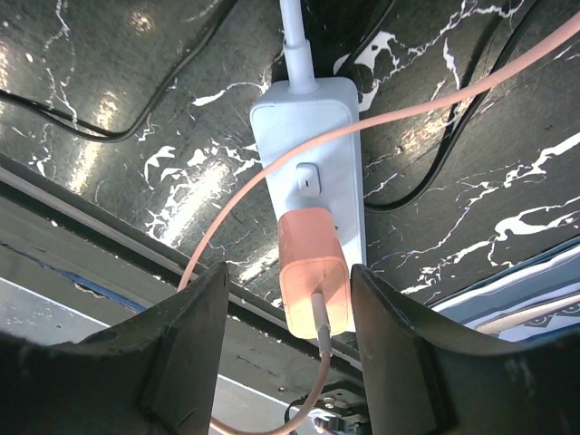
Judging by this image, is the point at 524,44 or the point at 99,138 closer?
the point at 524,44

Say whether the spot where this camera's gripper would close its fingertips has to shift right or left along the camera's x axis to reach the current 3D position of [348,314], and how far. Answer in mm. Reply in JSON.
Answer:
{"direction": "right", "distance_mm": 26}

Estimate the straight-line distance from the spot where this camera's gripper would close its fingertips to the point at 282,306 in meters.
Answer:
0.158

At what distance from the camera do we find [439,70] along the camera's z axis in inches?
5.95

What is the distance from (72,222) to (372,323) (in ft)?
0.843

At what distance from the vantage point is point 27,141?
8.41 inches

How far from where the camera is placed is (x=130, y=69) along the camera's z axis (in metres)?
0.172

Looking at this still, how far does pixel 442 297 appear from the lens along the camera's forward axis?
0.846 feet

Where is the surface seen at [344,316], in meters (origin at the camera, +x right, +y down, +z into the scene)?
(0.022, 0.041, 0.154)

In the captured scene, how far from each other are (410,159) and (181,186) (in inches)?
5.31

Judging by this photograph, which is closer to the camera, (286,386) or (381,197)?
(381,197)

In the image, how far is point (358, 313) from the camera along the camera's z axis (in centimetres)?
12.5

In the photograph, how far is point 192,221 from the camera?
24.1 centimetres

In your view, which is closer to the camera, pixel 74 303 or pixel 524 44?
pixel 524 44

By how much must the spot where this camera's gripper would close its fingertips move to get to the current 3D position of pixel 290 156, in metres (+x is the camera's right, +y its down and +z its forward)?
(0.000, -0.048, 0.005)

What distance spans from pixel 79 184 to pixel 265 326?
7.67 inches

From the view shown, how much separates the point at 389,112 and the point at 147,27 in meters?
0.115

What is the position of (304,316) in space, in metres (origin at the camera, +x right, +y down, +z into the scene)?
(0.004, 0.040, 0.150)

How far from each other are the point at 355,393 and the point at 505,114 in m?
0.324

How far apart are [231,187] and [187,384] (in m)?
0.141

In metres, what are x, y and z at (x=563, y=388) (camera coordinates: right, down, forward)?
(0.027, 0.016, 0.035)

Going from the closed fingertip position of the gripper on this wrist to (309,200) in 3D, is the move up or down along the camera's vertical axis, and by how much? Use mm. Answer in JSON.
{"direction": "up", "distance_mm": 29}

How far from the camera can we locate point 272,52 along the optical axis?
0.156m

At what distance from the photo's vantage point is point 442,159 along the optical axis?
0.584ft

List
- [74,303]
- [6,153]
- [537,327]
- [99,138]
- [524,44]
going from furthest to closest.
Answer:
1. [74,303]
2. [537,327]
3. [6,153]
4. [99,138]
5. [524,44]

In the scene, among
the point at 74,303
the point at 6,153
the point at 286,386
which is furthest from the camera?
the point at 286,386

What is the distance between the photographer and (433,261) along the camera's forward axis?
233 millimetres
